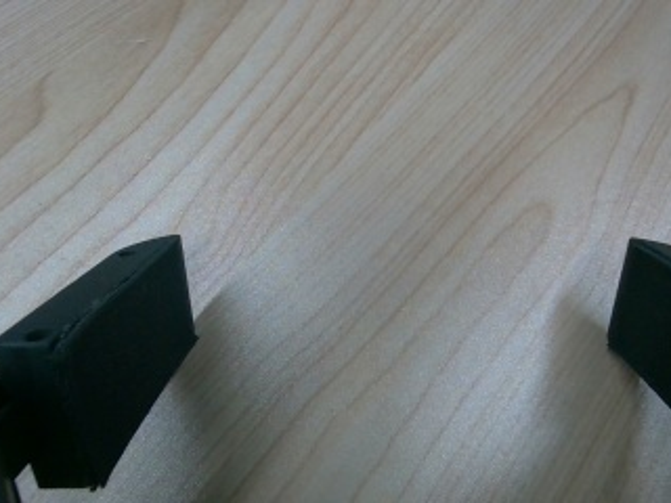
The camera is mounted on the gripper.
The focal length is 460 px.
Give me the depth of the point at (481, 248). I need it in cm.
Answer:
Roughly 10.6 cm.
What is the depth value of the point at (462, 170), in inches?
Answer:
The depth is 4.5 in.
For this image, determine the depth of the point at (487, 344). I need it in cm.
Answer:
I'd estimate 9.6 cm.
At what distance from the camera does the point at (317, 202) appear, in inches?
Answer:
About 4.5 in from the camera.
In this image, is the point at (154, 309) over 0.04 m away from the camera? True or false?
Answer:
true
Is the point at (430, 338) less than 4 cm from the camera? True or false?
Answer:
false
